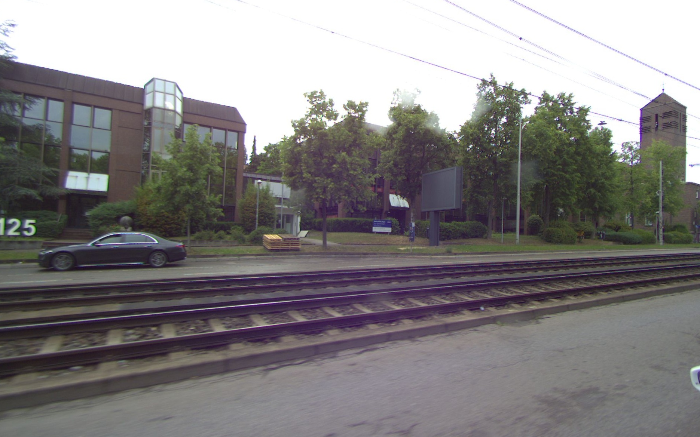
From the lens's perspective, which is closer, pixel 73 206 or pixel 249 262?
pixel 249 262

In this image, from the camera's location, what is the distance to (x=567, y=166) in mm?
36060

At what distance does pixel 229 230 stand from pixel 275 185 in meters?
10.8

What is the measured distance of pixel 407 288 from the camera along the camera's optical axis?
314 inches

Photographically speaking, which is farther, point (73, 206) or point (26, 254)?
point (73, 206)

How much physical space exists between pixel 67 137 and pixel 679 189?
2916 inches

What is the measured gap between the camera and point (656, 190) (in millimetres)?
54085

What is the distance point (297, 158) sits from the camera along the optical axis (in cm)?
2303

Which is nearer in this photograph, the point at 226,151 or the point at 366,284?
the point at 366,284

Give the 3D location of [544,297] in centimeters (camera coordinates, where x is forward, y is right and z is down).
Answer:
(773, 411, 161)

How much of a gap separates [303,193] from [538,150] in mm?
23086

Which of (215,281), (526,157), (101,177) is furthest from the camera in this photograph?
(526,157)

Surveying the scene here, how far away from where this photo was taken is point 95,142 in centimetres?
2751

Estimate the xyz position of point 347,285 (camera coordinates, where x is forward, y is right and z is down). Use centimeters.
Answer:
(843, -6, 147)

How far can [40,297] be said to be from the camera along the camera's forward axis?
21.1ft

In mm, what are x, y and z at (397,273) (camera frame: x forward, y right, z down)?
(10360, 1344, 1484)

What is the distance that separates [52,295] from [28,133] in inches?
1044

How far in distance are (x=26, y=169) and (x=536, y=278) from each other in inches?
1123

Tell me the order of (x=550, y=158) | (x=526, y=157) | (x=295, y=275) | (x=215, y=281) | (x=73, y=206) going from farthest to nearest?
1. (x=550, y=158)
2. (x=526, y=157)
3. (x=73, y=206)
4. (x=295, y=275)
5. (x=215, y=281)

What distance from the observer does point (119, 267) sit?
1463cm

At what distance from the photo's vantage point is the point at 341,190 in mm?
21797

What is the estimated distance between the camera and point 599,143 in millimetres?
39656

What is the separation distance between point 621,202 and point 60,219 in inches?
2325
